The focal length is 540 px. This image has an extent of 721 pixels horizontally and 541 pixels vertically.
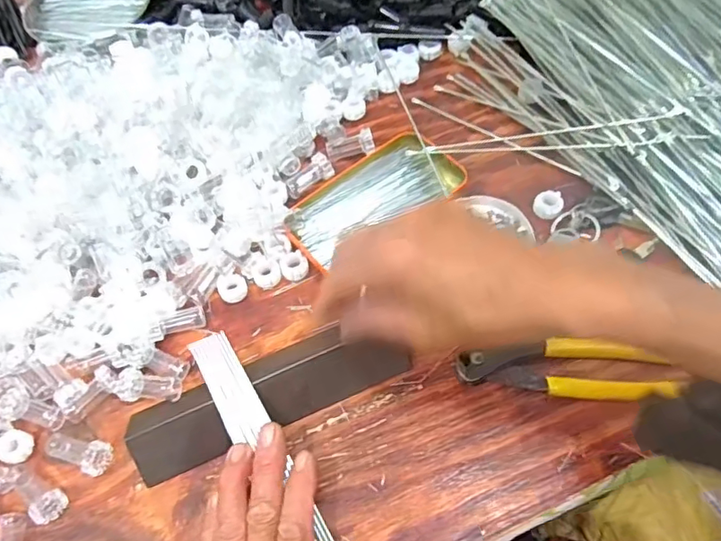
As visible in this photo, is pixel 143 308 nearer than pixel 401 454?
No

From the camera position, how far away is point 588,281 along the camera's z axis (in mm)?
254

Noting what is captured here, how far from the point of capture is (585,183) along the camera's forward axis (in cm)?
45.5

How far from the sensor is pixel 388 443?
13.92 inches

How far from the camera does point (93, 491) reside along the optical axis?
343 millimetres

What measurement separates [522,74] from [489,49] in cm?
4.2

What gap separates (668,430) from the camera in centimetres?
28.3

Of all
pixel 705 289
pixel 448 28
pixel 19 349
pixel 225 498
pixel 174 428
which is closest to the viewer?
pixel 705 289

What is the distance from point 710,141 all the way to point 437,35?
25.1cm

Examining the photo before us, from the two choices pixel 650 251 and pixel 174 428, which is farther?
pixel 650 251

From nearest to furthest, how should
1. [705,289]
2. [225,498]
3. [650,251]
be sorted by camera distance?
[705,289]
[225,498]
[650,251]

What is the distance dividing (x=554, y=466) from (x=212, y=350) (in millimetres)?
236

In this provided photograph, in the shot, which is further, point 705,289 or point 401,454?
point 401,454

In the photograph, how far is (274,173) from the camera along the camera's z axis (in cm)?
45.7

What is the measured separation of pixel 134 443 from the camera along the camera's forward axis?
1.097ft

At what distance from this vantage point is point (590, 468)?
343 millimetres

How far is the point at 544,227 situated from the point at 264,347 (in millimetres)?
236

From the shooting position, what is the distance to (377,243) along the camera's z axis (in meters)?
0.29

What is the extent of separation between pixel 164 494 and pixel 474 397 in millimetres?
220

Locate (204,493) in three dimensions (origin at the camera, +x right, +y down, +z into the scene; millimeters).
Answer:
(-103, 147, 336)

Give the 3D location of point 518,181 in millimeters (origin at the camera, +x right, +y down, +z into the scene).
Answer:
(131, -71, 468)

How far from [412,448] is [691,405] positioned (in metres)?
0.16

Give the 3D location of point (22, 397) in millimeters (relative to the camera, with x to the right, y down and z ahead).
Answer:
(-242, 91, 367)
